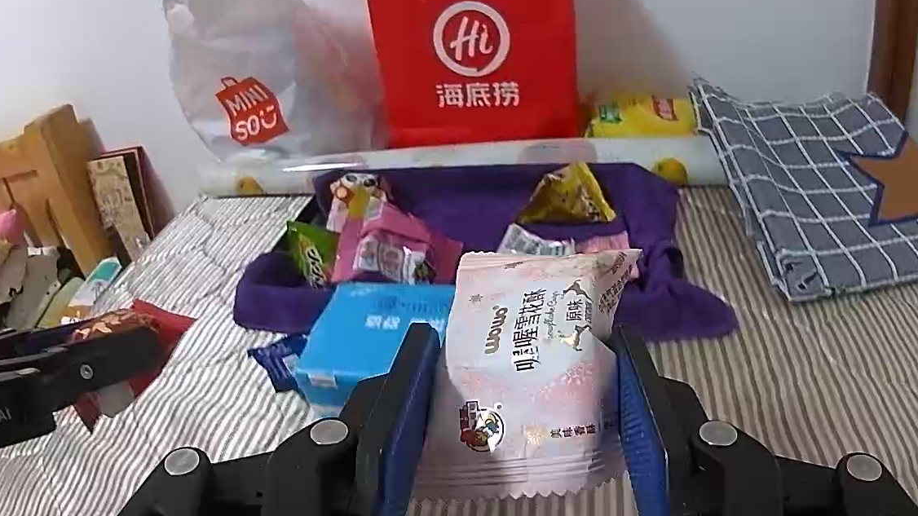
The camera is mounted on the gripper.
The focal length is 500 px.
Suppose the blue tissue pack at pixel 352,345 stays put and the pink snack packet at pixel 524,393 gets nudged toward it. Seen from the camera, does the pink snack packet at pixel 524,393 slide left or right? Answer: left
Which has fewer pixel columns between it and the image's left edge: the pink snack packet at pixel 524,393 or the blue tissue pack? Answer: the blue tissue pack
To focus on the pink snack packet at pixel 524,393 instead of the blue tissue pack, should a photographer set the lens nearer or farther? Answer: nearer
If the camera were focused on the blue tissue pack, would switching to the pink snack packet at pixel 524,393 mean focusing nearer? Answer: yes
